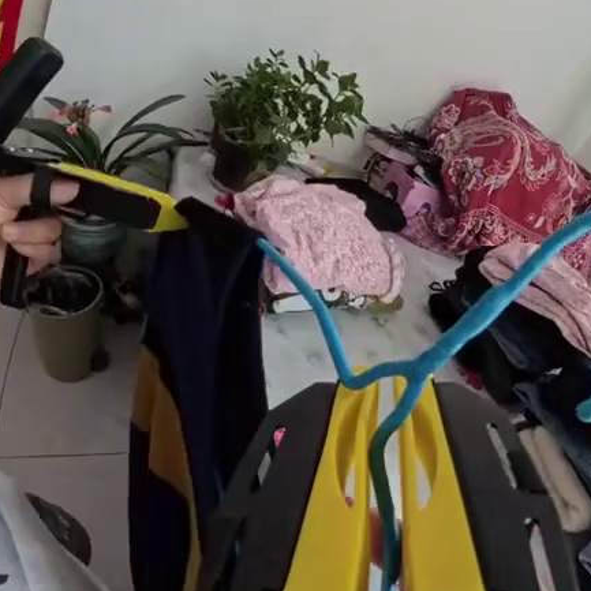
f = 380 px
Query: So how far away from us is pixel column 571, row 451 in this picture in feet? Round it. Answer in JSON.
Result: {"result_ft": 2}
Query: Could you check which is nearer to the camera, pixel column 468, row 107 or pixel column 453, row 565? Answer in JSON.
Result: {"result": "pixel column 453, row 565"}
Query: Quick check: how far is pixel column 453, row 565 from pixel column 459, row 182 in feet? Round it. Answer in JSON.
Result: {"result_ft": 5}
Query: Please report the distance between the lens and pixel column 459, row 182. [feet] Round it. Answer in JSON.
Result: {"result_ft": 4}
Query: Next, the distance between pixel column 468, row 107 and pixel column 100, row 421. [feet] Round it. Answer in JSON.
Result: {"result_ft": 6}
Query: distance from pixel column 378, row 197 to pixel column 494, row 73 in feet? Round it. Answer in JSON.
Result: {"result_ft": 3}
